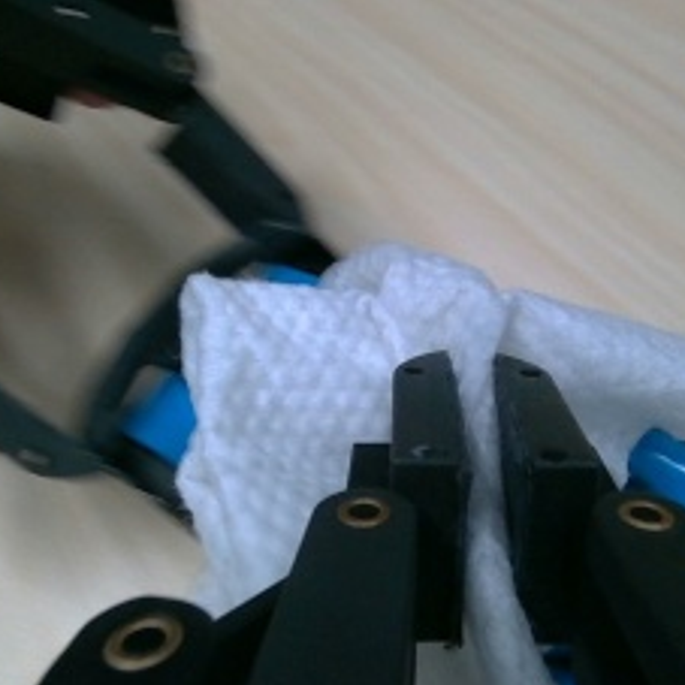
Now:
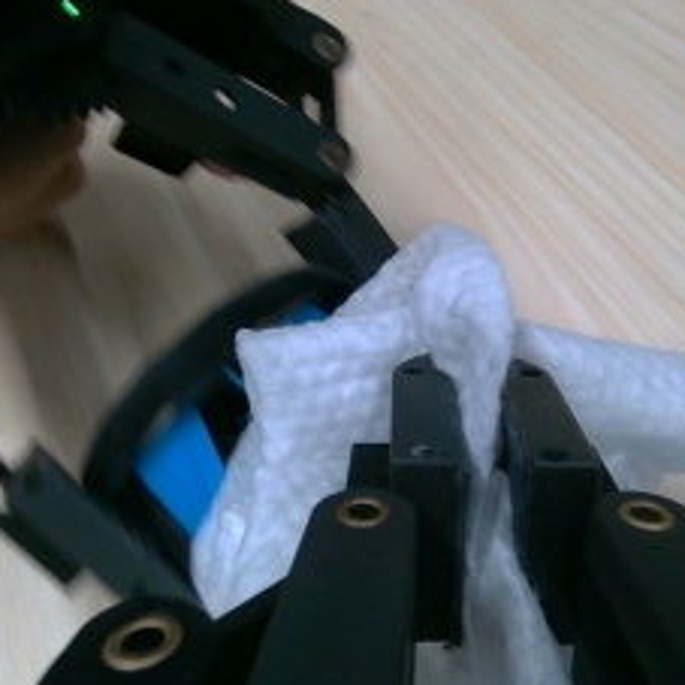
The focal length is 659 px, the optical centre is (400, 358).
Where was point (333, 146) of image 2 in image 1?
moved
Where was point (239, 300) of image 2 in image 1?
moved
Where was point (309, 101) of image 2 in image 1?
moved
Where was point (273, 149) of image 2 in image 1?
moved
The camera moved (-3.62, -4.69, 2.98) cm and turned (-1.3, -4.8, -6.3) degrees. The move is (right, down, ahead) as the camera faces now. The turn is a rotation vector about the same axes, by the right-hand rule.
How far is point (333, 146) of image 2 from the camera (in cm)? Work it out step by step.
In image 1: it moved, so can't triangulate
Estimated depth ≈ 13.3 cm
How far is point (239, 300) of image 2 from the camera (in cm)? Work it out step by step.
In image 1: it moved, so can't triangulate
Estimated depth ≈ 13.8 cm
